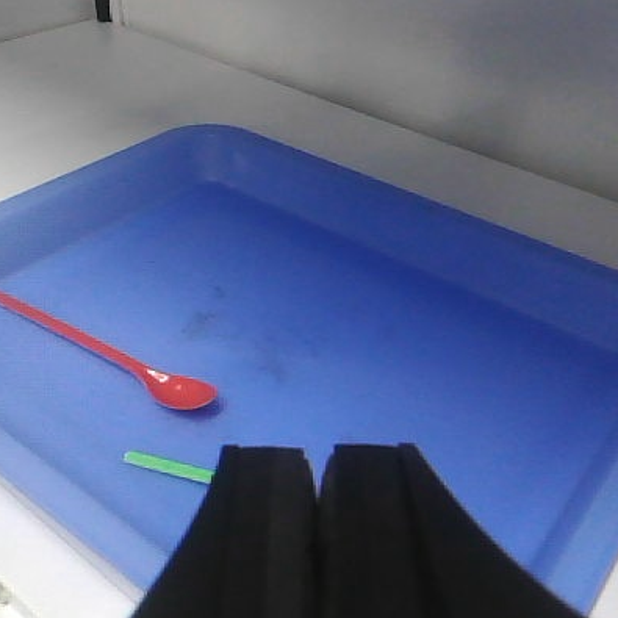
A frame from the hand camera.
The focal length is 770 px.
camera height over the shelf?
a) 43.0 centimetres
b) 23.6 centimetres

b

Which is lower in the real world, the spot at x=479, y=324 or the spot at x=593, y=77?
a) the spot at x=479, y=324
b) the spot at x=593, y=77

a

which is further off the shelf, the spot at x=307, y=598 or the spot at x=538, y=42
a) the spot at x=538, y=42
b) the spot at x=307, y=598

b

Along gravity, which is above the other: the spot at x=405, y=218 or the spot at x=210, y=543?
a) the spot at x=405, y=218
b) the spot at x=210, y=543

b

